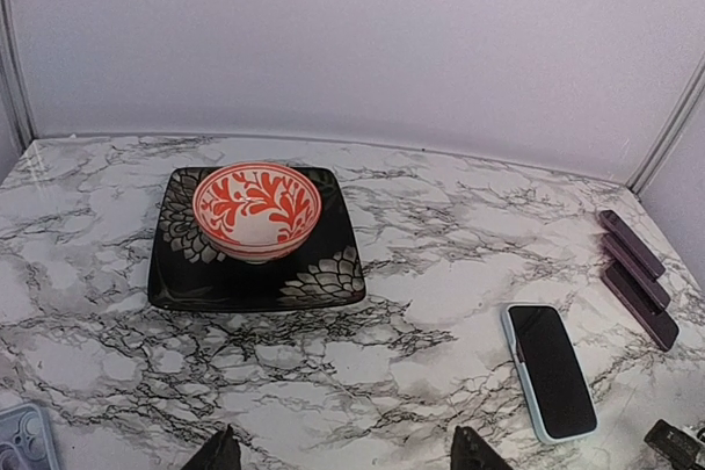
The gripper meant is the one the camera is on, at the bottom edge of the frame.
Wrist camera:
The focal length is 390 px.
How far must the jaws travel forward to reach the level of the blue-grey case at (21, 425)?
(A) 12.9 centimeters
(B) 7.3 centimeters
B
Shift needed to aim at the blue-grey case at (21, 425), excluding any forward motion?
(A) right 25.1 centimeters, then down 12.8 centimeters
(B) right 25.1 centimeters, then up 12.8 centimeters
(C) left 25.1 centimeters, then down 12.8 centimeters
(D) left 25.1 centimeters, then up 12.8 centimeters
C
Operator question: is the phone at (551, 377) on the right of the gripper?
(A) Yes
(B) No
A
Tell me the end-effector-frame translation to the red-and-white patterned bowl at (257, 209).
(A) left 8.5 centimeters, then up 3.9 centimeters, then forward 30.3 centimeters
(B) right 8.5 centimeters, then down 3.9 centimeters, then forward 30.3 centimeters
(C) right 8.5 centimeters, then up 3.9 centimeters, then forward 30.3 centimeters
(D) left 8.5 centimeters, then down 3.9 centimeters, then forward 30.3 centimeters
D
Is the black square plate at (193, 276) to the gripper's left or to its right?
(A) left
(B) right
A
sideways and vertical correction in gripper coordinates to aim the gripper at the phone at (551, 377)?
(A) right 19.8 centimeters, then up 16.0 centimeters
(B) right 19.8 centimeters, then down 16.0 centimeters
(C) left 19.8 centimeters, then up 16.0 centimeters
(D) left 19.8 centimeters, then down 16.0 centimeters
B
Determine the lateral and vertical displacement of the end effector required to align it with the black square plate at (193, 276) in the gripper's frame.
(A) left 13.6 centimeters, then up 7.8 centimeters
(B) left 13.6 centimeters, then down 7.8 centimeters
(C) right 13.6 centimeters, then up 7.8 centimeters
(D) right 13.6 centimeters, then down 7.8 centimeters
B
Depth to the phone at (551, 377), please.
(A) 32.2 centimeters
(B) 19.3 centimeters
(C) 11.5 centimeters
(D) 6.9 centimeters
A
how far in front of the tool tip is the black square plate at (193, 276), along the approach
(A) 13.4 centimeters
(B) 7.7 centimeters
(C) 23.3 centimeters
C
